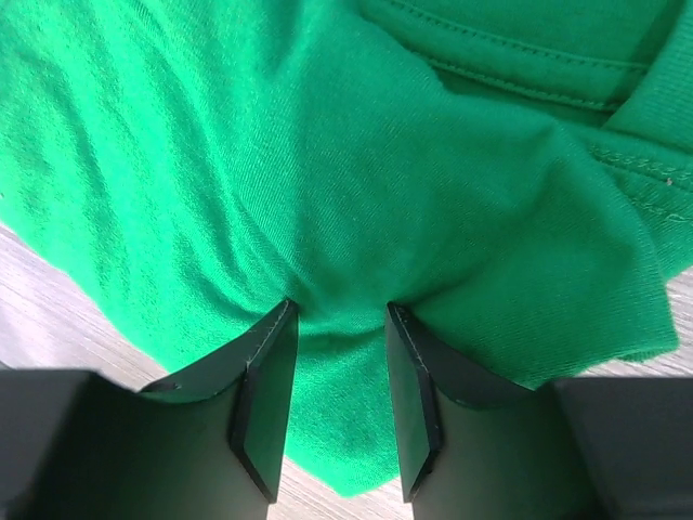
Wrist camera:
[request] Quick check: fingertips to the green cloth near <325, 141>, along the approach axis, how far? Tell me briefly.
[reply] Around 19 mm forward.
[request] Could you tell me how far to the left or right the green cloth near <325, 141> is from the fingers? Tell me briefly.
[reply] Looks like 4 mm to the left.
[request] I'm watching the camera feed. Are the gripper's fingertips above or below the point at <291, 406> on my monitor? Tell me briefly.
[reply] In the image, the gripper's fingertips are above the point at <291, 406>.
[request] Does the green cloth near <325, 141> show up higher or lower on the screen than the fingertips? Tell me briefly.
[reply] The green cloth near <325, 141> is higher in the picture.
